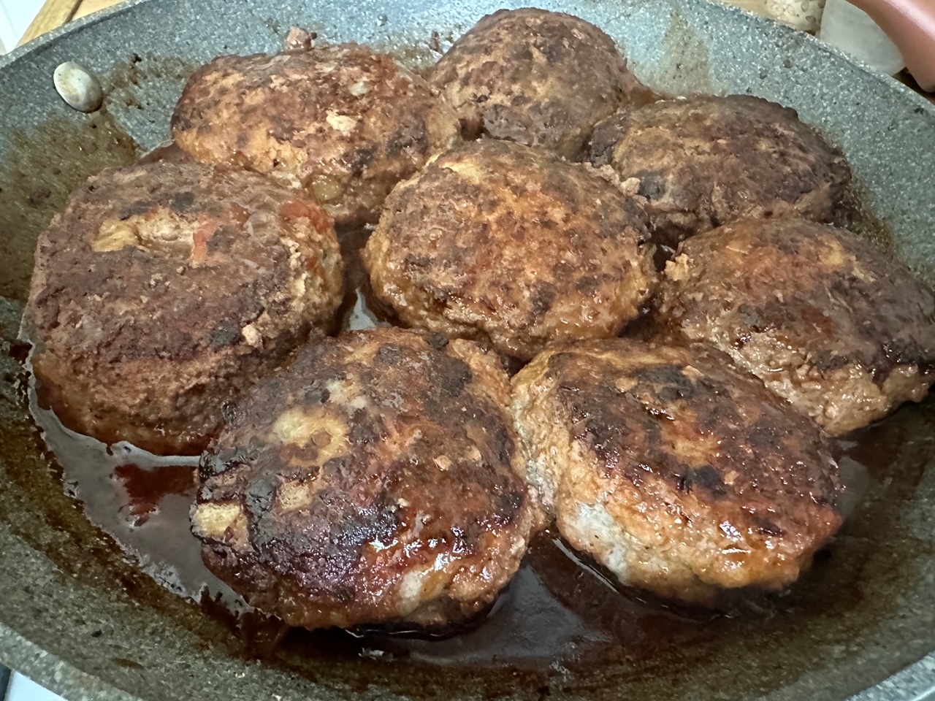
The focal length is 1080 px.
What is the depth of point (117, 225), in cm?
34.4
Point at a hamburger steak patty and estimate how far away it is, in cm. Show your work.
Pixel: (368, 486)
Endpoints: (203, 542), (514, 436)
Apparent size = √((514 − 203)² + (542 − 436)²) = 329 px
Actual size ≈ 9.0 cm
Distance from the camera = focal length × actual size ÷ apparent size = 1080 × 9.0 ÷ 329 = 29.5 cm
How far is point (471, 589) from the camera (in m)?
0.29
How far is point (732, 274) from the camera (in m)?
0.35
